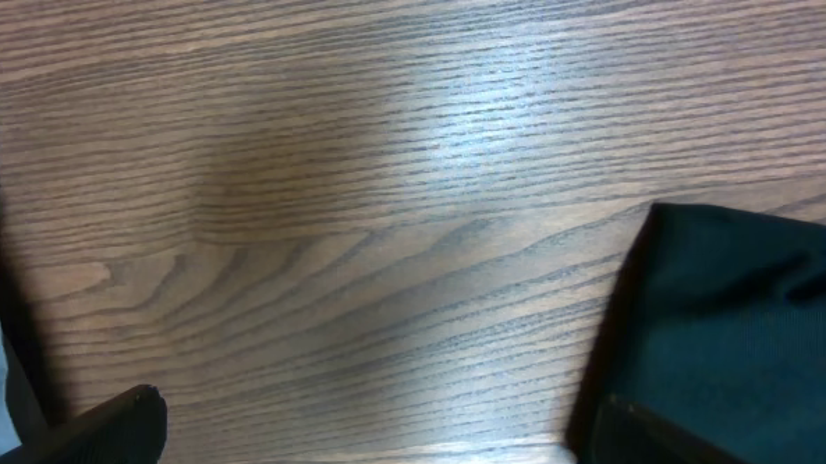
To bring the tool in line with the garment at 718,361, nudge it right.
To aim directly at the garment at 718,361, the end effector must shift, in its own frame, down.
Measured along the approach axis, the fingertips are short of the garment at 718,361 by 105 mm.
